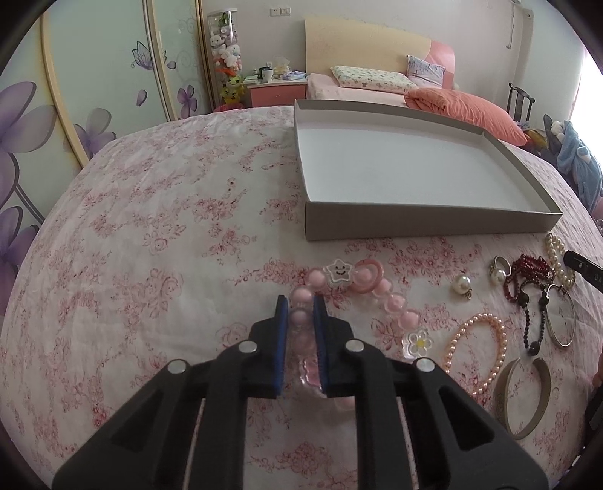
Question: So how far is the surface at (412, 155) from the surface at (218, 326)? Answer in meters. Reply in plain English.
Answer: The surface at (412, 155) and the surface at (218, 326) are 0.257 m apart.

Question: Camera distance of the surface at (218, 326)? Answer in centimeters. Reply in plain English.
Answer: Looking through the camera, the surface at (218, 326) is about 12.1 cm away.

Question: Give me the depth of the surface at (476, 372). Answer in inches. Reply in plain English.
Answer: Seen from the camera, the surface at (476, 372) lies at a depth of 3.8 in.

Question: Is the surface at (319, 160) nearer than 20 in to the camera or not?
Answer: yes

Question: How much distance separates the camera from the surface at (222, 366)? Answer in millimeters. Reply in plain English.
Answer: From where the picture was taken, the surface at (222, 366) is about 62 mm away.

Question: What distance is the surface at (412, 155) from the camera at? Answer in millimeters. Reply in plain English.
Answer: The range from the camera to the surface at (412, 155) is 231 mm.

